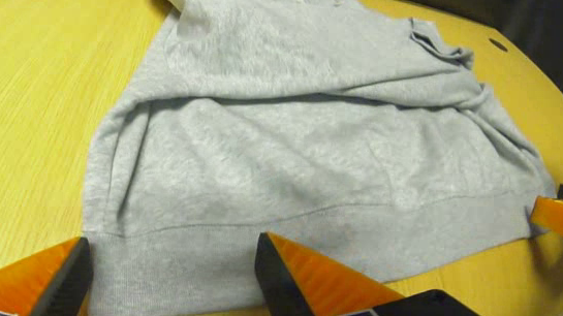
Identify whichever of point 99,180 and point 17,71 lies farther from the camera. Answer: point 17,71
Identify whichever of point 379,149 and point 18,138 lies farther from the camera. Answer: point 379,149
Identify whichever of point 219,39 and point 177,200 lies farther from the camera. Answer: point 219,39
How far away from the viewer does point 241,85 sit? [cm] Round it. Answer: 24
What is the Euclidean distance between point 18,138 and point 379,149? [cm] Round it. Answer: 26
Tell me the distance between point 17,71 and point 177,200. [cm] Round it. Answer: 20
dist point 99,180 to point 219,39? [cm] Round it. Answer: 15
